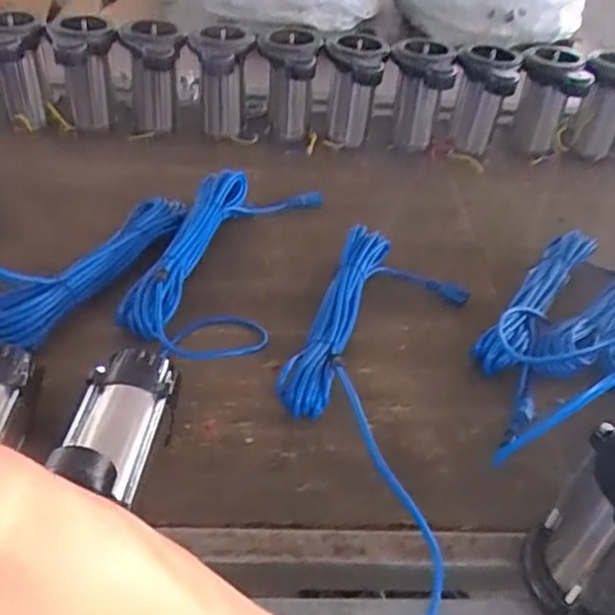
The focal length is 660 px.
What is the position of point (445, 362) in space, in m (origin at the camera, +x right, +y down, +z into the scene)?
(0.180, 0.072, 0.858)

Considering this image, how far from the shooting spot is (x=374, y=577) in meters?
0.652

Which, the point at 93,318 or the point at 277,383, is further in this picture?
the point at 93,318

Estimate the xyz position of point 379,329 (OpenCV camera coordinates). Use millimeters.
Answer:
(98, 30, 896)

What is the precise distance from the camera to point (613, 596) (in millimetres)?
569

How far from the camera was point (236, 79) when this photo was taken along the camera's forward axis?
117.1 cm

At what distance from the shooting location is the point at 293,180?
1.183 m

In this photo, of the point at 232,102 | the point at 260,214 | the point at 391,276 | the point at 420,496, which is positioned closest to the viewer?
the point at 420,496

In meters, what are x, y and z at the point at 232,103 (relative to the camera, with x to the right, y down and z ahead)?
(-0.137, -0.376, 1.209)

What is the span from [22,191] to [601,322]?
95.8cm

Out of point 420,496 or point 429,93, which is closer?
point 420,496

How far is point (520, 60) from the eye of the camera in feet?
3.786

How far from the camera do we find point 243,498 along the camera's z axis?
27.24 inches

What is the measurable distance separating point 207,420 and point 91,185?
58.0 centimetres

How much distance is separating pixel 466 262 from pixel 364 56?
414mm

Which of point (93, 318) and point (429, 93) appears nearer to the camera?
point (93, 318)

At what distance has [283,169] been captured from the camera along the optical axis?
1.207m

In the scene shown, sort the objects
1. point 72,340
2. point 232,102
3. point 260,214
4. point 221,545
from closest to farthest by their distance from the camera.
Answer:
point 221,545, point 72,340, point 260,214, point 232,102

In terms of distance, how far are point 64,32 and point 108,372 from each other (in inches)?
28.81

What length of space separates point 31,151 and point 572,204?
0.932 meters

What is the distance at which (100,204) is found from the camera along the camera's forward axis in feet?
3.909

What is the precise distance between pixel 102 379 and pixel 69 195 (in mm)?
598

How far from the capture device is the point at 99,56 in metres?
1.144
